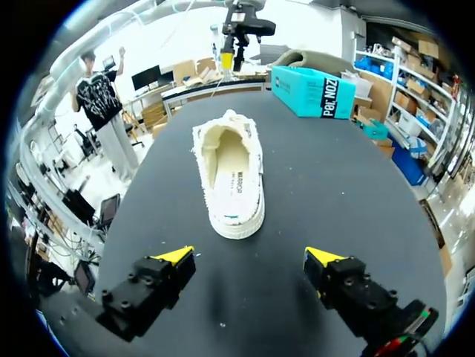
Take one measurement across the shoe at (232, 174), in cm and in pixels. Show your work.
Physical span ~ 15.6 cm
Endpoints: (219, 118), (248, 236)
Apparent span = sqrt((248 - 219)**2 + (236 - 118)**2) = 122 px
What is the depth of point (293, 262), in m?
0.174
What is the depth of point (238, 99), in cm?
61.0
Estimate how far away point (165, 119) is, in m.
1.798
